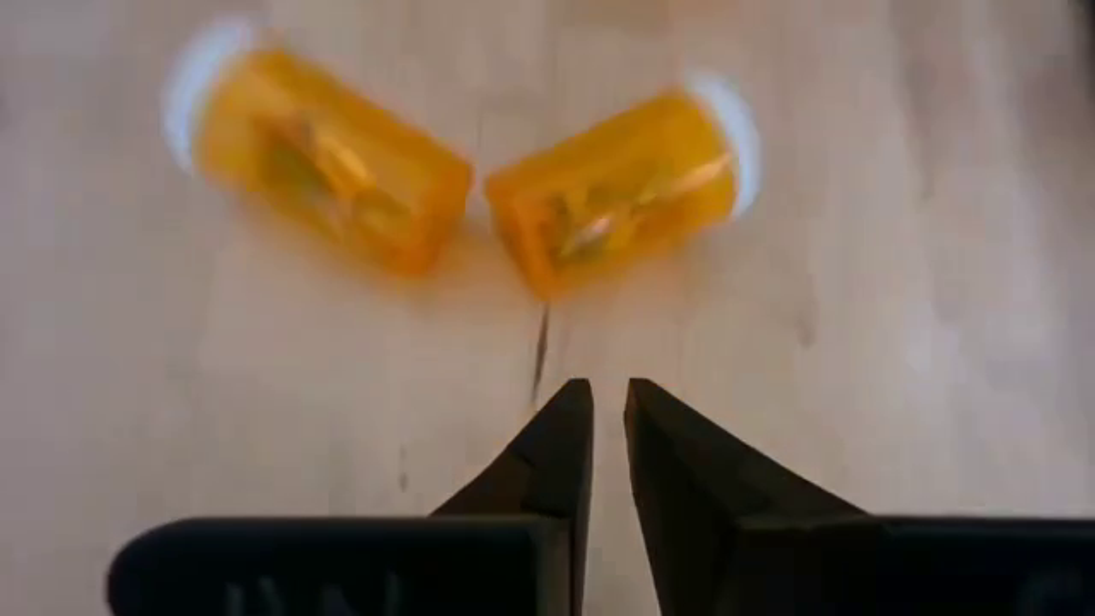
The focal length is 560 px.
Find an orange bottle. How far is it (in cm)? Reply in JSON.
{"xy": [271, 127], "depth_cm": 14.0}
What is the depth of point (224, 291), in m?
0.159
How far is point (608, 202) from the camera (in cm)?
15.2
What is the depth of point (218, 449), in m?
0.148
